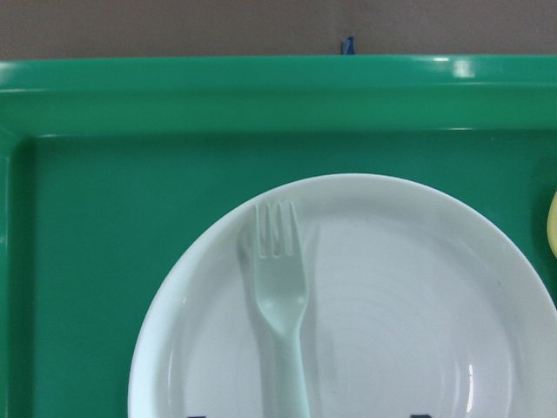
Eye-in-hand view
From the camera, how far is the white plate @ (418, 305)?
A. 11.2 cm
B. 18.0 cm
B.
Estimate how far the white plate @ (418, 305) lies from the surface at (506, 120) in the physical scene.
A. 32.4 cm
B. 9.0 cm
C. 61.3 cm
D. 17.1 cm
B.
Depth estimate for the whitish translucent fork @ (278, 296), please.
A. 17.2 cm
B. 140.1 cm
C. 69.6 cm
D. 34.6 cm
A.
Give me the range from the camera to the surface at (430, 213).
A. 26.9 cm
B. 11.6 cm
C. 17.7 cm
C.
How much distance separates the camera from the surface at (481, 168)?
A. 11.7 cm
B. 19.3 cm
B.
